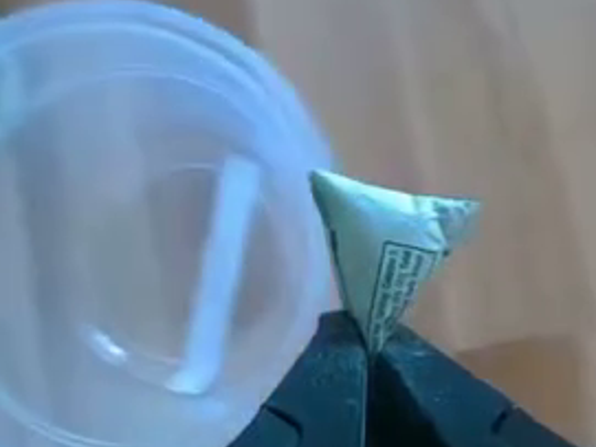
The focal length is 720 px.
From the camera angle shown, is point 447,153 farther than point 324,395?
Yes

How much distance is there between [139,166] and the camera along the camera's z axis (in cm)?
23.7

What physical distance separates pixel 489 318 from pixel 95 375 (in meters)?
0.13

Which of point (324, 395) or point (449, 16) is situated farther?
point (449, 16)

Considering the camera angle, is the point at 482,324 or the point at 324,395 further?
the point at 482,324

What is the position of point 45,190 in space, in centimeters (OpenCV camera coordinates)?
(-8.4, -1.1, 23.8)

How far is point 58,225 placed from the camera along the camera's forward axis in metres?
0.24

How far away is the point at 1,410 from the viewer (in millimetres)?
159

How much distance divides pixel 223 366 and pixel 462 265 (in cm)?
8.3

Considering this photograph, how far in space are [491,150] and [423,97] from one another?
0.03m

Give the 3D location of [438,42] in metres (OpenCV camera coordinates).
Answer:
(0.046, -0.059, 0.233)

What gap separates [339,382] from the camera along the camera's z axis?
3.25 inches

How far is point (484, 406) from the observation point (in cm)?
7.6

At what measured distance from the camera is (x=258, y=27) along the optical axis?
238 mm

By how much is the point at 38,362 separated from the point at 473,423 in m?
0.19

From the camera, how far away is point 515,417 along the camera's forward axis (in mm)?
73

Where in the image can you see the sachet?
(366, 296)

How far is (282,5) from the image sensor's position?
0.781 ft
